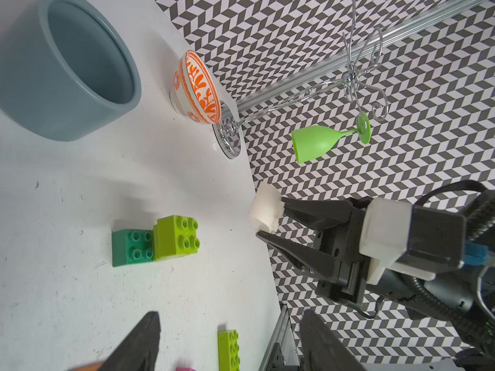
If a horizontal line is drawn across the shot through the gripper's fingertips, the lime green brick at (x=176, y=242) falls above it.
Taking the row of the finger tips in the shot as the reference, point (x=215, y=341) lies below it.
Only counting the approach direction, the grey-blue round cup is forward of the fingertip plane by 89 mm.
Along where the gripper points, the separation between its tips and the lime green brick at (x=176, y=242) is 101 mm.
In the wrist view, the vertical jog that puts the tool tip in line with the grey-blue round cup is 90 mm up.
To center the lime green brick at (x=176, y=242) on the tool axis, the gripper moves 42 mm left and 44 mm down.
